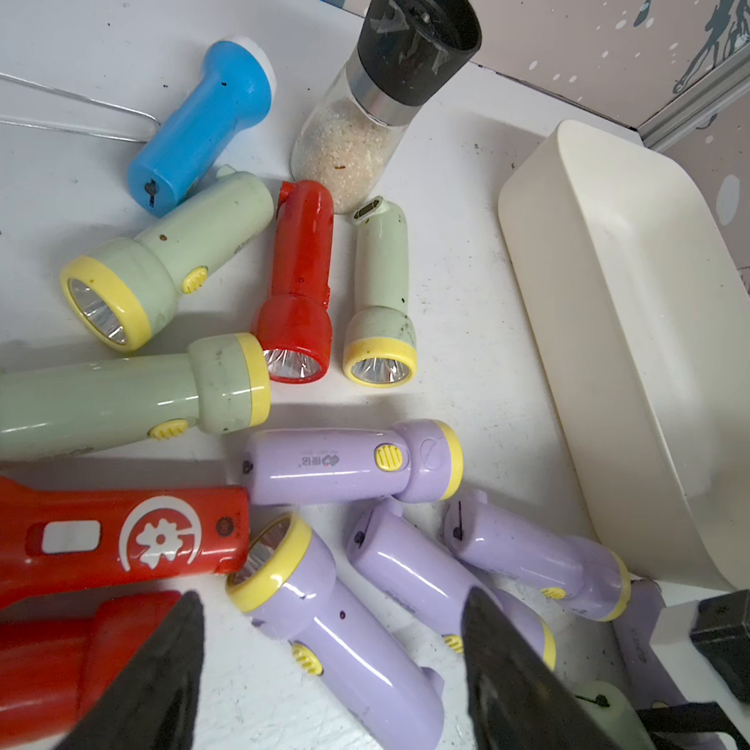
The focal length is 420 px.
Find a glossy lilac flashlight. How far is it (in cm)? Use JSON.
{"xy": [394, 555], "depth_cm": 21.6}
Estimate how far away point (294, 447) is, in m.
0.205
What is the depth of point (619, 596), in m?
0.263
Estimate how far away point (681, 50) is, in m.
0.568
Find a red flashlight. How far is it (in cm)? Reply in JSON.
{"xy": [294, 329], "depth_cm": 21.9}
